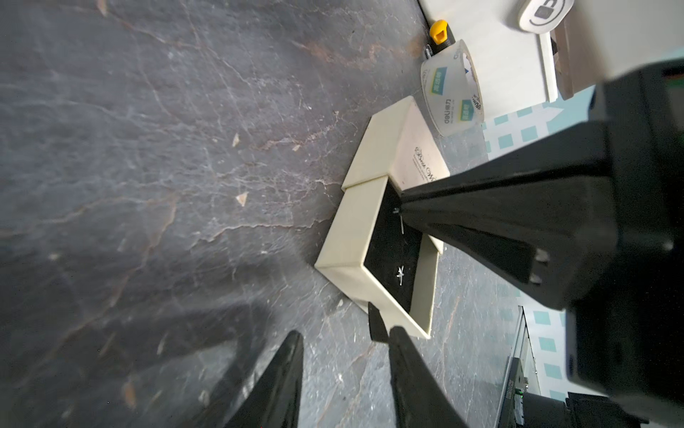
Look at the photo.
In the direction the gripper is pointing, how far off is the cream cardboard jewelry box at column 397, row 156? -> 7.7 centimeters.
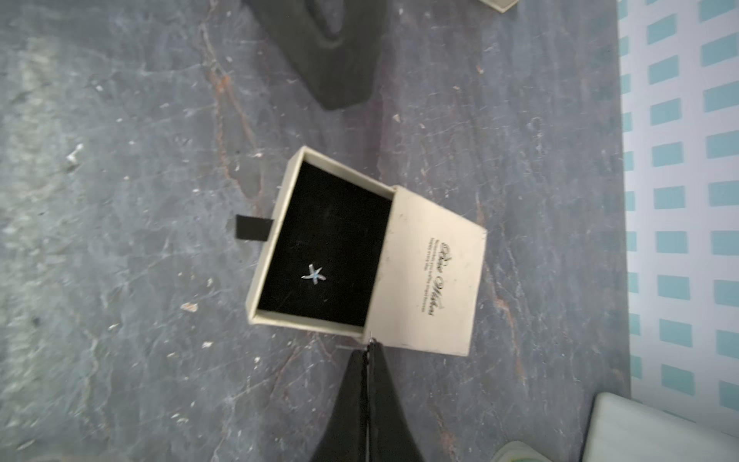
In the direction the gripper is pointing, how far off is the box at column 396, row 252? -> 5.6 centimeters.
